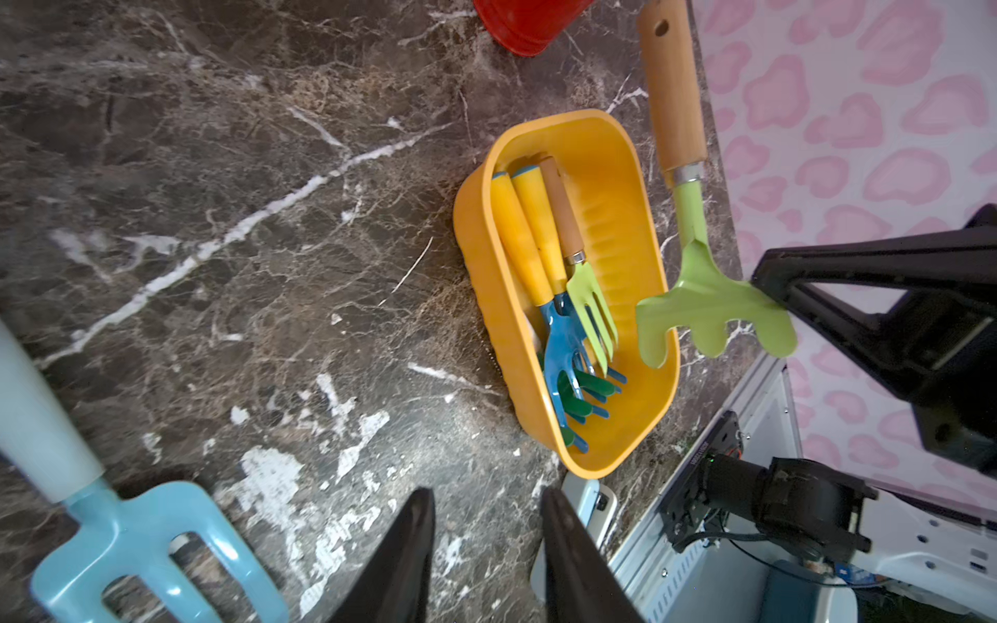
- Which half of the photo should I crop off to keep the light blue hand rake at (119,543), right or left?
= right
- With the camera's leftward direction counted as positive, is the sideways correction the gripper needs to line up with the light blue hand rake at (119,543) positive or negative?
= positive
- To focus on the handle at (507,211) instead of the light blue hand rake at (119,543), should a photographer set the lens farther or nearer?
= farther
